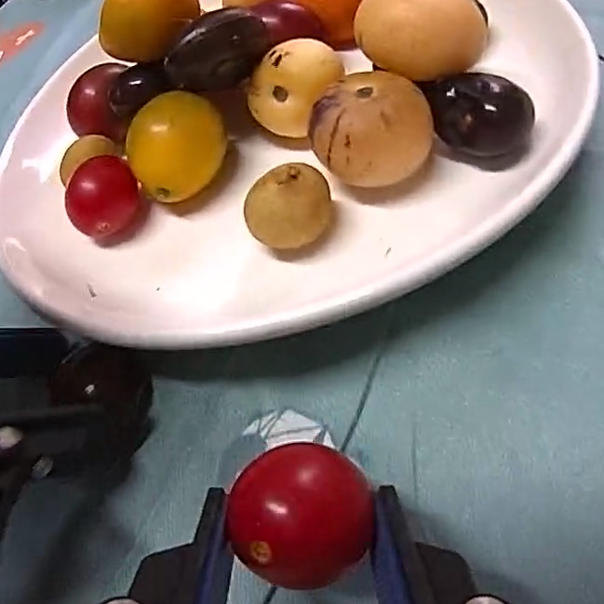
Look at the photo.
Of the two, the red cherry tomato seen at (300, 534) and the white plate seen at (211, 302), which one is farther back?
=> white plate
For my lab report, what is the width of the red cherry tomato seen at (300, 534)? Give it in m.
=> 0.029
how far away is the white plate seen at (211, 302) from the dark purple fruit seen at (86, 379)
Give it in m.
=> 0.047
